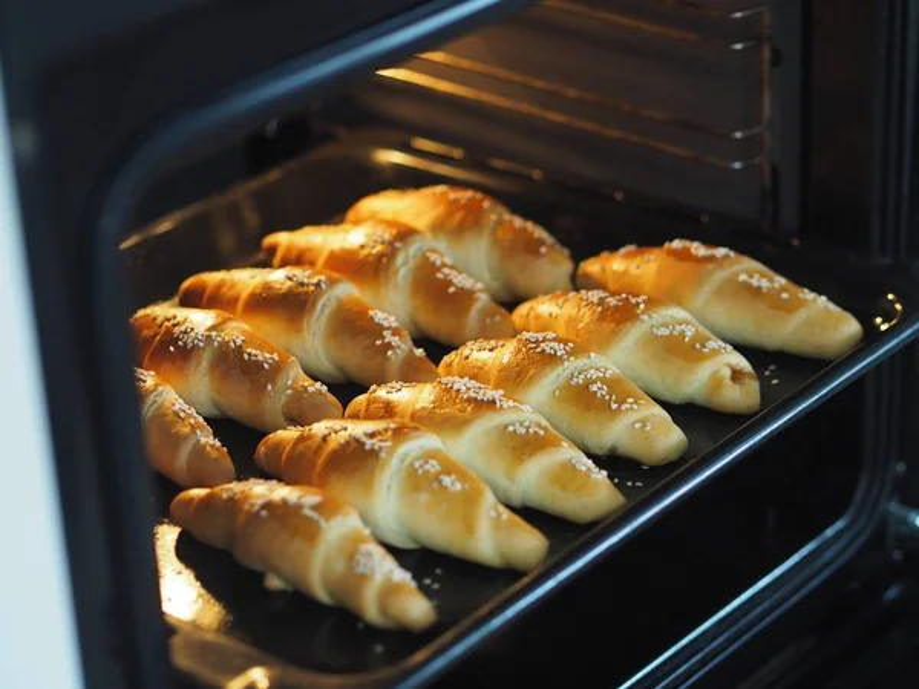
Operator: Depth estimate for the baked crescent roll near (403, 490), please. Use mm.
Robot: 860 mm.
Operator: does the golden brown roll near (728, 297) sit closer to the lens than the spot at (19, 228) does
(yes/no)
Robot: No.
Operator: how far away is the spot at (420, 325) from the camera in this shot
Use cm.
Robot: 101.7 cm.
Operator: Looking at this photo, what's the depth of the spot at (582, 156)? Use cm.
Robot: 111.4 cm.
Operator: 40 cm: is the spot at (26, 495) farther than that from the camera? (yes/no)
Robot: Yes.
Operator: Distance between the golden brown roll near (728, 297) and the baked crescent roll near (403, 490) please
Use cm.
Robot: 20.3 cm.
